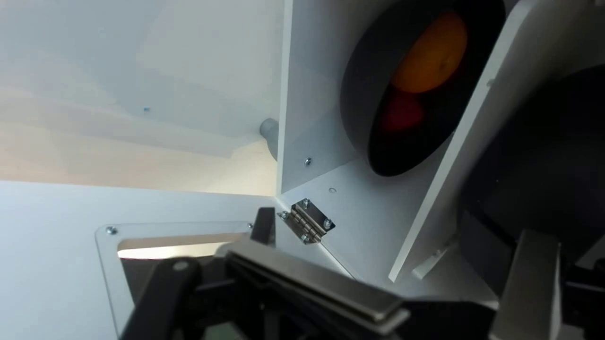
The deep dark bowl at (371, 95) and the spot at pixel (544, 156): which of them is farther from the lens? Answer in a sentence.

The deep dark bowl at (371, 95) is further.

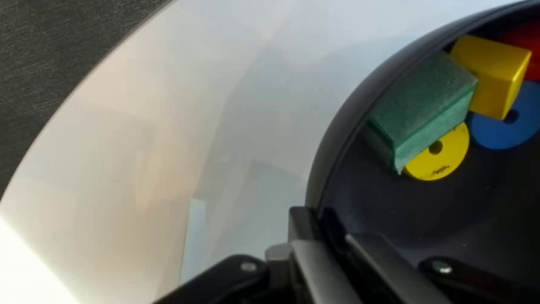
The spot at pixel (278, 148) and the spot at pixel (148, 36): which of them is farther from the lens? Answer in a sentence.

The spot at pixel (278, 148) is further.

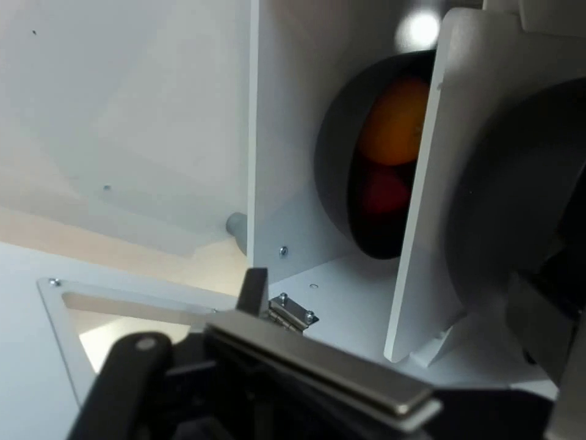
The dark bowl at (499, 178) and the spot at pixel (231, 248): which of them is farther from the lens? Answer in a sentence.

The spot at pixel (231, 248) is further.

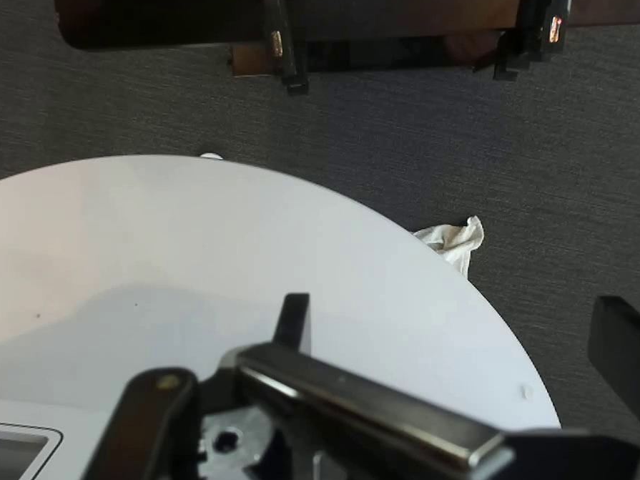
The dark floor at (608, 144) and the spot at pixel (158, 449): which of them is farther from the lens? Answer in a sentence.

The dark floor at (608, 144) is further.

